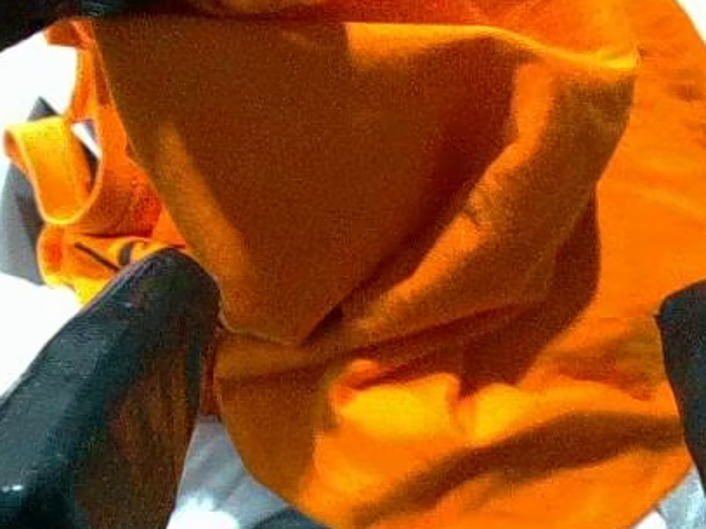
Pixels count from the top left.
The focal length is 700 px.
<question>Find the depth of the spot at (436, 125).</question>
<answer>154 millimetres</answer>
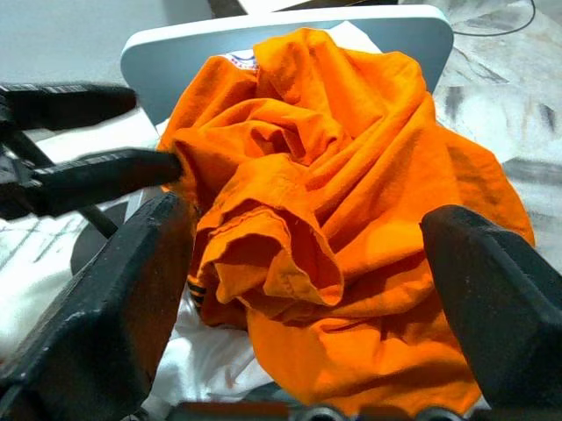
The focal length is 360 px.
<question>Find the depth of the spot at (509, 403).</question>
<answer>68 millimetres</answer>
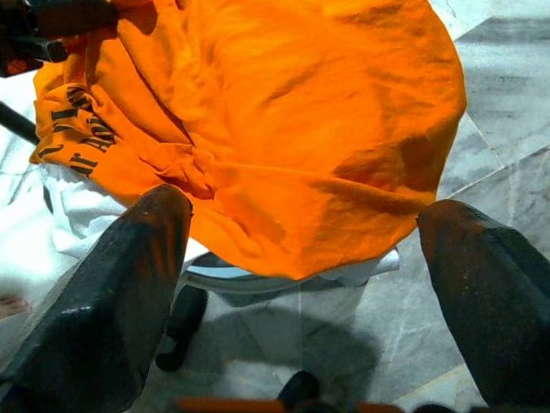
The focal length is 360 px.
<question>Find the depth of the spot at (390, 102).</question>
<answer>219 millimetres</answer>
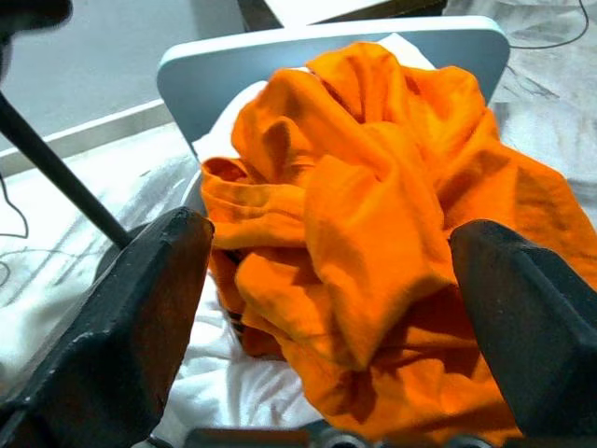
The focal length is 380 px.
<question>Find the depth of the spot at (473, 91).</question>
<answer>249 millimetres</answer>
